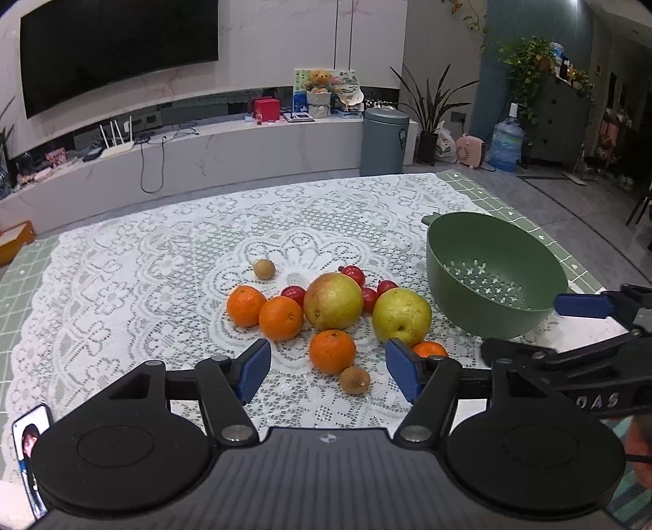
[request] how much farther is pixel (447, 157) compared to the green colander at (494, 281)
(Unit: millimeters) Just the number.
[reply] 1602
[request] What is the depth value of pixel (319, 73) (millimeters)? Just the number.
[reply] 1530
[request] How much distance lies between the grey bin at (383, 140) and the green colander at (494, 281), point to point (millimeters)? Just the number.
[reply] 1302
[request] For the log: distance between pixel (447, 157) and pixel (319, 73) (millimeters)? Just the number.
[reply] 1100
